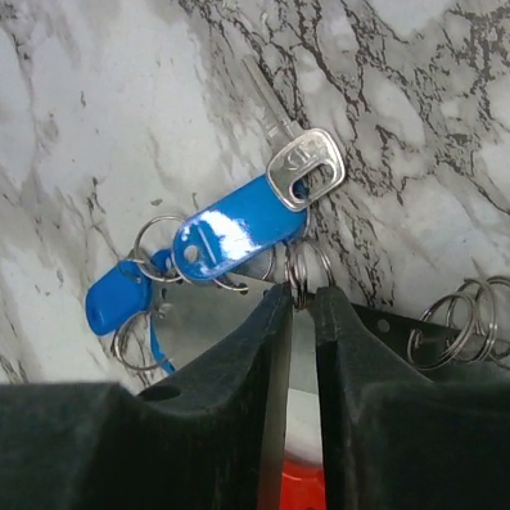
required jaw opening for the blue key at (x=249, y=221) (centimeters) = 2.1
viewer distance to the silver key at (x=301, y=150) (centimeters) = 15.5
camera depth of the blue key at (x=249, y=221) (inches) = 6.2
